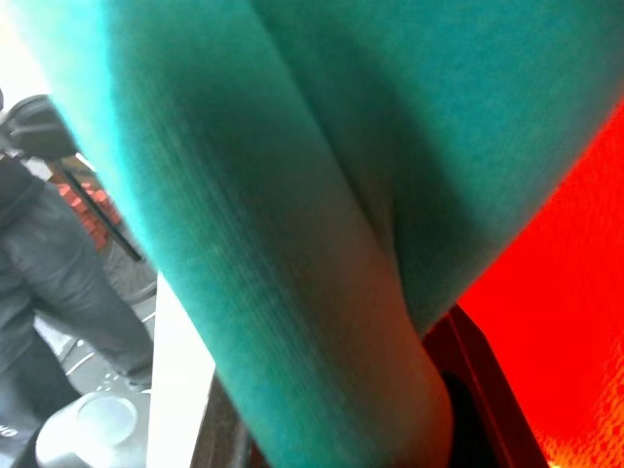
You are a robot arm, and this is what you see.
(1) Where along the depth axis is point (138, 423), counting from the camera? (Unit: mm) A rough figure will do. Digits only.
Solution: 358
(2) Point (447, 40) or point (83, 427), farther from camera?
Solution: point (83, 427)
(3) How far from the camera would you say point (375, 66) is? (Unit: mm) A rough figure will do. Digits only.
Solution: 59
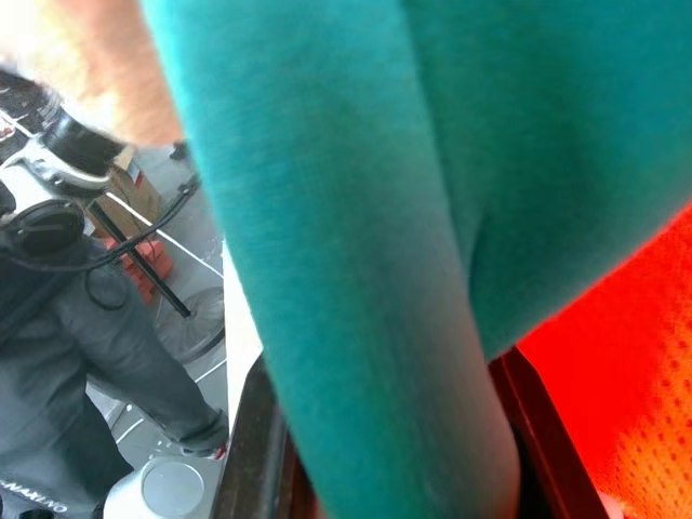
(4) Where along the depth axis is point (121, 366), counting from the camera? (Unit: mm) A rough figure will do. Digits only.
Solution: 766
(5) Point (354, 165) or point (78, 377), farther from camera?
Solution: point (78, 377)
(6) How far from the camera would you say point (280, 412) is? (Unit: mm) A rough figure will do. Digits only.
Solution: 60
